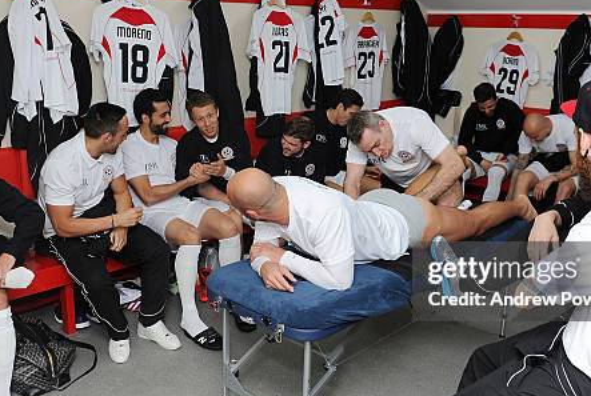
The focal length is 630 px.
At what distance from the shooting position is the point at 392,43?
5.55 metres

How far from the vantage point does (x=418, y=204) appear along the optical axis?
2765 mm

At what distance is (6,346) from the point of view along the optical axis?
8.32ft

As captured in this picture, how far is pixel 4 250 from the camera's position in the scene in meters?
2.72

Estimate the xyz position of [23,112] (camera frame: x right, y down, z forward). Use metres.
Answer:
(-1.39, -0.44, 3.34)

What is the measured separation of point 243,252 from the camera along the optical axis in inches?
158

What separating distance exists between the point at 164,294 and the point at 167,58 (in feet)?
4.82

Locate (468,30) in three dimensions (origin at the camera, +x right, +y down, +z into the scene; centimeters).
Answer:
(152, -148, 547)

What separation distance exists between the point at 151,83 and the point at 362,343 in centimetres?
194

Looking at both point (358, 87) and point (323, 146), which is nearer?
point (323, 146)

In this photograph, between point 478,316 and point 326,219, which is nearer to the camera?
point 326,219

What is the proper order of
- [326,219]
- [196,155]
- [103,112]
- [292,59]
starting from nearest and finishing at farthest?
[326,219]
[103,112]
[196,155]
[292,59]

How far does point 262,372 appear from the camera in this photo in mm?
2884

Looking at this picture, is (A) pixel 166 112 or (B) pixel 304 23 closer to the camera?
(A) pixel 166 112

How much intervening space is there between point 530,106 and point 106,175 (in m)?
3.62

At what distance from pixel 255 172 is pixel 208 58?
2045 mm

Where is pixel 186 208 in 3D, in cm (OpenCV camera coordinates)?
(-61, 6, 359)

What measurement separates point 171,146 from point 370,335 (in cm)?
155

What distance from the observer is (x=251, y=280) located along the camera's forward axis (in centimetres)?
236

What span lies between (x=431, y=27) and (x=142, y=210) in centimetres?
357

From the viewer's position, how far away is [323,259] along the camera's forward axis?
7.31ft

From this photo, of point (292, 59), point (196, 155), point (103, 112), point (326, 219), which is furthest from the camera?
point (292, 59)

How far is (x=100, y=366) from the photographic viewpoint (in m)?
2.95
